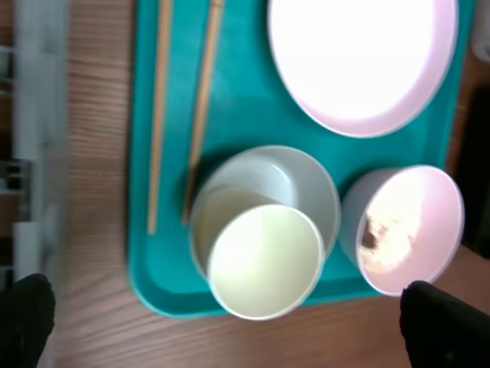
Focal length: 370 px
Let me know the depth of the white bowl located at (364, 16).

31.3 centimeters

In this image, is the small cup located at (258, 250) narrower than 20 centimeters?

yes

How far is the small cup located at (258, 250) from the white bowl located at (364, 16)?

22.2 centimeters

